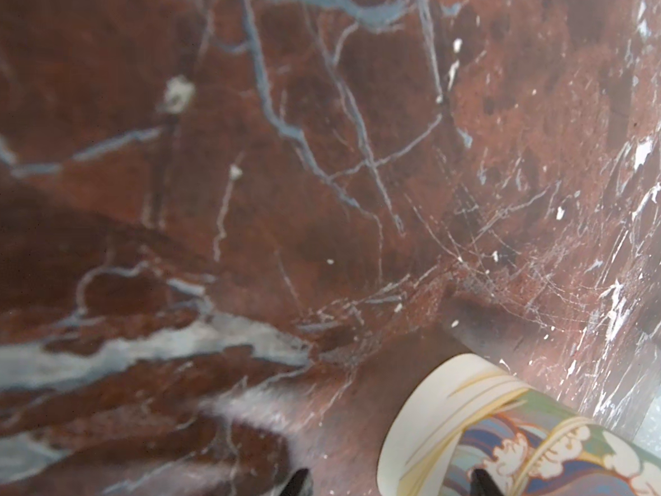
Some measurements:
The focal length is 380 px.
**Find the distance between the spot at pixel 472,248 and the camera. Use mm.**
That's 113 mm.

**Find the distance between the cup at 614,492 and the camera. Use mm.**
That's 70 mm.

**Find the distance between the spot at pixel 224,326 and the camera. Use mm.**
That's 75 mm.

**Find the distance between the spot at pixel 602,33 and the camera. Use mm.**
That's 117 mm.

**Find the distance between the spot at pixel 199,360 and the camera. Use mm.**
That's 75 mm.

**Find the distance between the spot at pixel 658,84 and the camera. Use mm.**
That's 155 mm.

